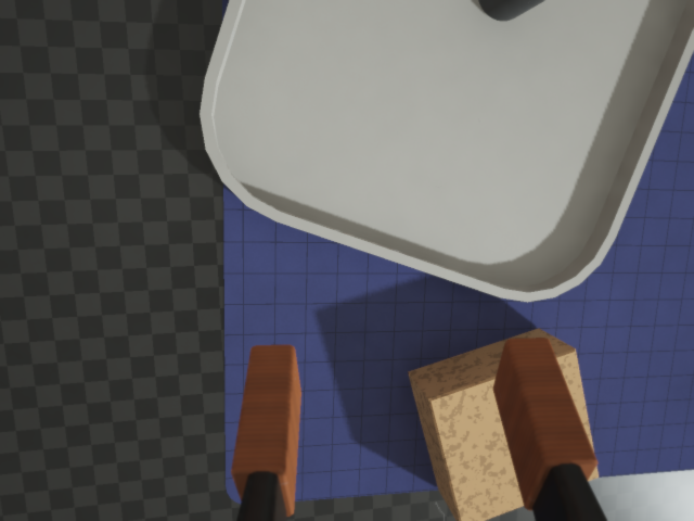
[request] is it lined up with pixel (377, 83) within 2.7cm or not
[reply] yep
[request] depth from camera for the box at (477, 428)
Report lengths in cm.
[reply] 21.0cm
[request] What's the camera's distance to pixel (595, 237), in cm?
[reply] 22.9cm
[request] Tell me how much farther the gripper must advance to line up with pixel (49, 259). Report lengths in cm.
[reply] 8.0cm
[request] How far forward along the tool axis does pixel (377, 83) sit relative to the gripper's fingertips, in cm?
[reply] 12.9cm
[request] Are you pointing at pixel (49, 259) closely enough that the miss is under 5cm?
[reply] nope
